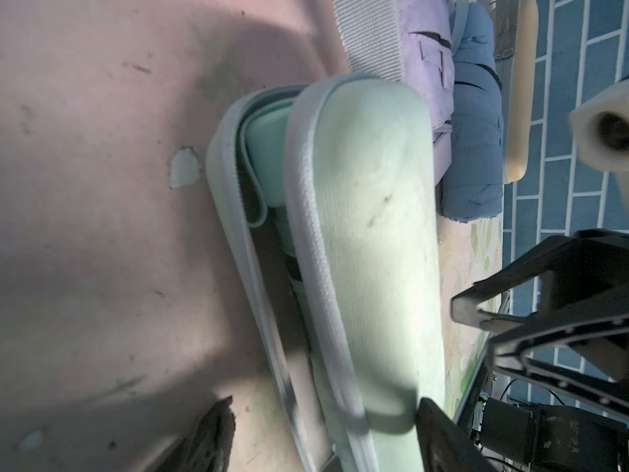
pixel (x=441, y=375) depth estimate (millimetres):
111
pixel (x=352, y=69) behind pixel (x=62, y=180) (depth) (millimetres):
51
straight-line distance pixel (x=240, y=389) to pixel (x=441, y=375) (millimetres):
85
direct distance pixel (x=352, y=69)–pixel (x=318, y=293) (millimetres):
94
